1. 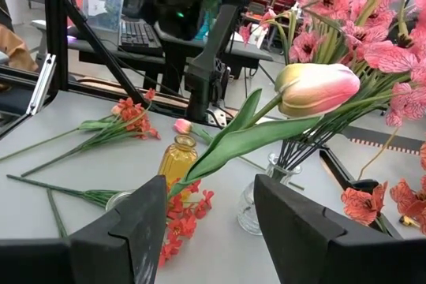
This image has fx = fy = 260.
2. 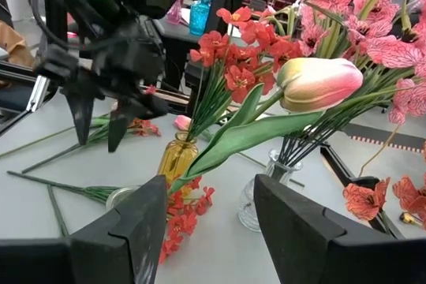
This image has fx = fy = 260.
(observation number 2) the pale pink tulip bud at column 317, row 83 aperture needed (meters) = 0.030
